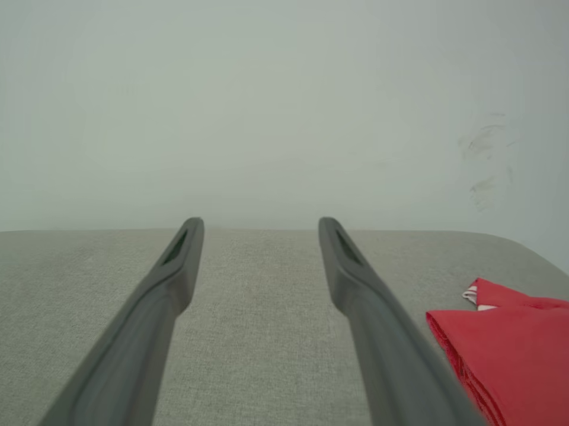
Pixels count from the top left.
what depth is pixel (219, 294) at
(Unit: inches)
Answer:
13.3 in.
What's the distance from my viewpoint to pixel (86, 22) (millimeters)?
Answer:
557 mm.
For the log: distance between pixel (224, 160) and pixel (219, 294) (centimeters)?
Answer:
39.2 cm.
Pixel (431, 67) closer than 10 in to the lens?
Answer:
Nope.
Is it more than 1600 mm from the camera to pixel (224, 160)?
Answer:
Nope.
